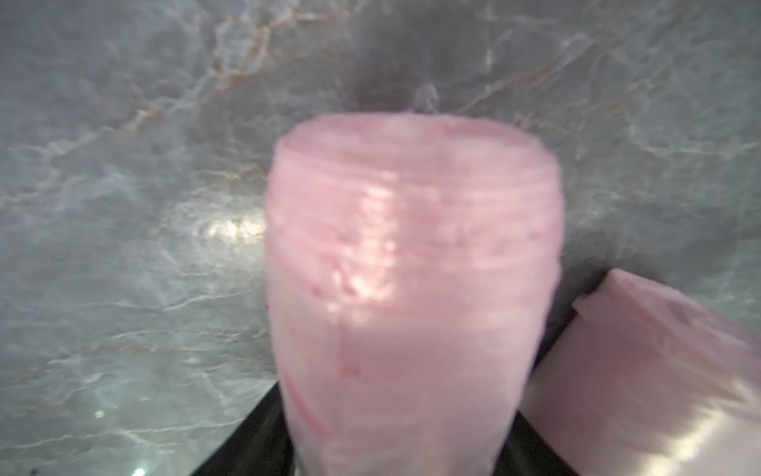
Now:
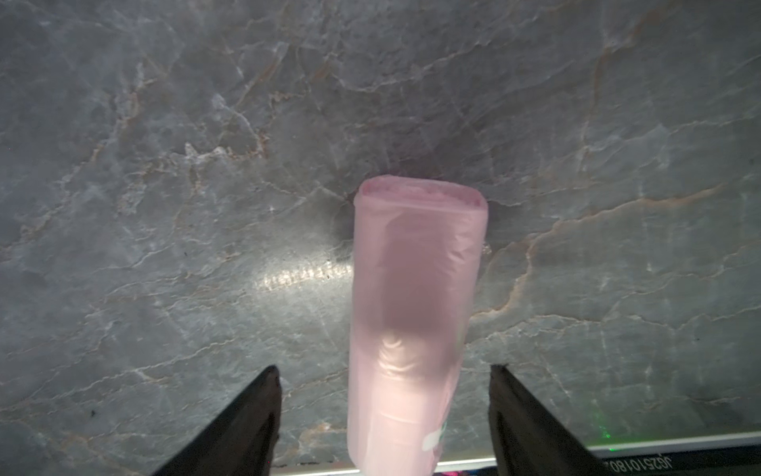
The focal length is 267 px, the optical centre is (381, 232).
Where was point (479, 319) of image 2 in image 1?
hidden
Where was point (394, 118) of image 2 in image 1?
[665, 200]
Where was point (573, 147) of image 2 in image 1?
out of view
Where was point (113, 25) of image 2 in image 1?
out of view
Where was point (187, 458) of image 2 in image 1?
on the gripper
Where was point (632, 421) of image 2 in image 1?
out of view
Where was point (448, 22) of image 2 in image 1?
out of view
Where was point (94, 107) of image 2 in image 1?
[162, 25]
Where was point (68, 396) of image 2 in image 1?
out of view
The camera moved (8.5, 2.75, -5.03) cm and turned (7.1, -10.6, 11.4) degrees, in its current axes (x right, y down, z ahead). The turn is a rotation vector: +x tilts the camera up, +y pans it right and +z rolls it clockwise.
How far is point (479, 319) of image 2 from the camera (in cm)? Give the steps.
Match in image 1: hidden, so can't triangulate
Depth: about 14.0 cm
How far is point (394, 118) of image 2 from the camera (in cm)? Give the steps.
Match in image 1: (665, 200)
Lens distortion: small
Without the rotation = (665, 200) rotated by (-7.1, 10.6, -11.4) degrees = (775, 155)
Disparity in x = 775 - 394 = 381 px
Pixels from centre = 775 - 381 = 394 px
Depth = (focal length * move right - pixels from centre * move ahead) / disparity = (267 * 8.5 - 394 * (-5.03)) / 381 = (2269.5 - (-1981.82)) / 381 = 4251.32 / 381 = 11.2 cm
